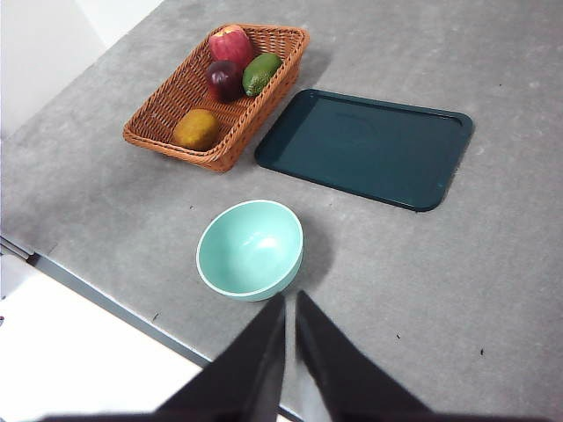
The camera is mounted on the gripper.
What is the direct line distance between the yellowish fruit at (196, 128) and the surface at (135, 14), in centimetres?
90 centimetres
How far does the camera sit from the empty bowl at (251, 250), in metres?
0.48 metres
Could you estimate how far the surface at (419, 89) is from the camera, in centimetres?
58 centimetres
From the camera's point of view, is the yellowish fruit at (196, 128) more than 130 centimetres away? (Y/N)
N
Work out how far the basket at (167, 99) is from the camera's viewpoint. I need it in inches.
25 inches
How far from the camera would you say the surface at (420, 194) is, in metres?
0.47 metres
